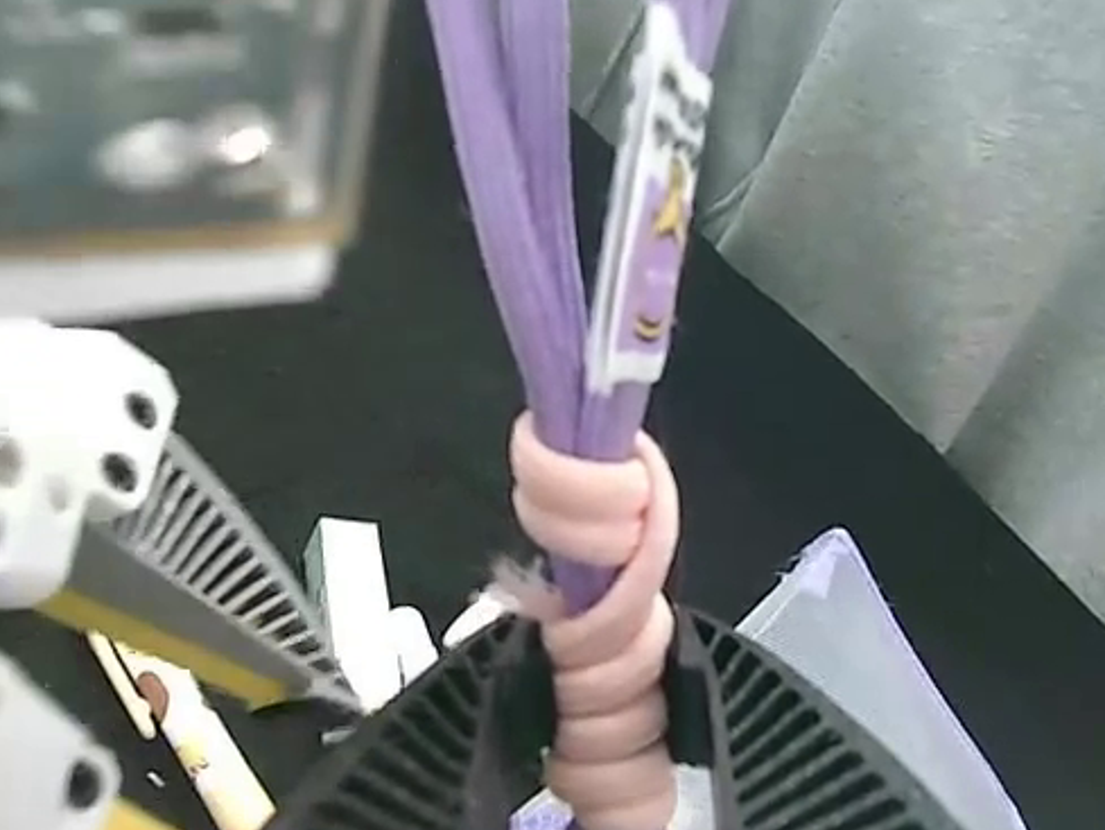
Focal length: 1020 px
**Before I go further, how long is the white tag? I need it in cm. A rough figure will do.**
3

